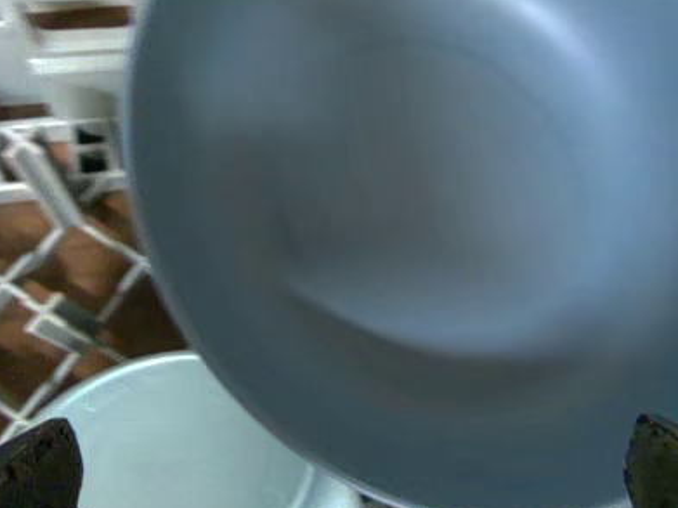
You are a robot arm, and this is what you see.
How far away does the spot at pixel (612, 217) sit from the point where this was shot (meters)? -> ~0.204 meters
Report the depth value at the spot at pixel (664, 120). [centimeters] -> ~19.9 centimeters
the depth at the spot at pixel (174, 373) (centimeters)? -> ~18.3 centimeters
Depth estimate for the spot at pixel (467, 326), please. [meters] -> ~0.191 meters
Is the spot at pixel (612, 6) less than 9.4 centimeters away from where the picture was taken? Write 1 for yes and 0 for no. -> 0
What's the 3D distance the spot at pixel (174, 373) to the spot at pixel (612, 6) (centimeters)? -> ~19.6 centimeters
